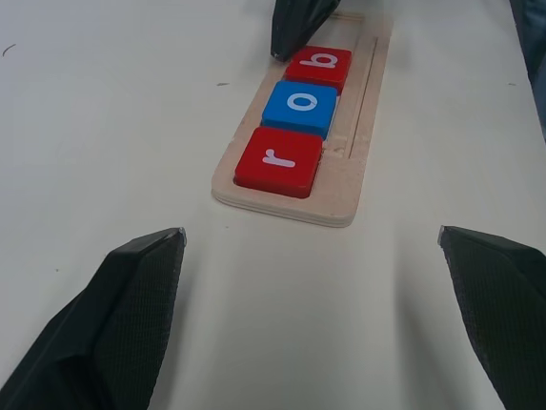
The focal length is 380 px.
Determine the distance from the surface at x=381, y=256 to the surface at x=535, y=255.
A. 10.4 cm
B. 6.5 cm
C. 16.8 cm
B
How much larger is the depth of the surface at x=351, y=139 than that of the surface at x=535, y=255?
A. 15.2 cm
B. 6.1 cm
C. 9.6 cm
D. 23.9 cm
C
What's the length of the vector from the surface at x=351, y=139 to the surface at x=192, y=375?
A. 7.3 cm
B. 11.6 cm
B
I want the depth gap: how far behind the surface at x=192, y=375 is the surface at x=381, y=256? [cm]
2.2 cm
